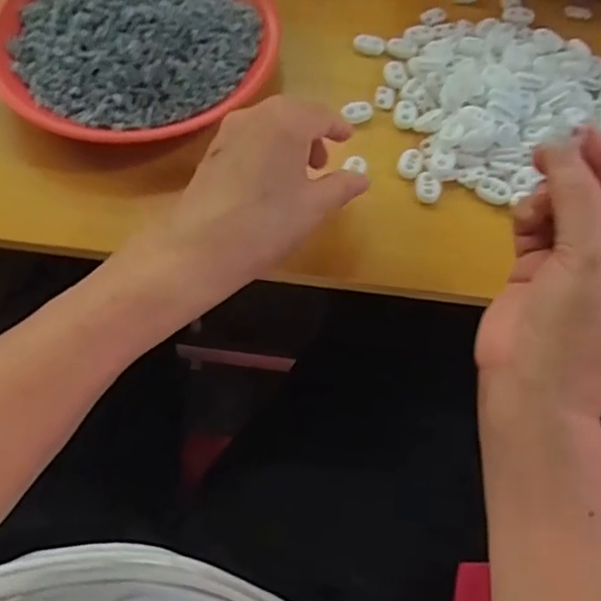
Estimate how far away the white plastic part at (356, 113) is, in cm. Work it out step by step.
Endpoints: (340, 111), (373, 111)
Actual size ≈ 2.3 cm
Size in the image = 373 - 340 = 33 px
Focal length ≈ 620 px
Distance = focal length × actual size / size in the image = 620 × 2.3 / 33 = 43.2 cm
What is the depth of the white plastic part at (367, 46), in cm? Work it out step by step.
Endpoints: (352, 42), (385, 48)
Actual size ≈ 2.4 cm
Size in the image = √((385 - 352)² + (48 - 42)²) = 34 px
Distance = focal length × actual size / size in the image = 620 × 2.4 / 34 = 43.8 cm
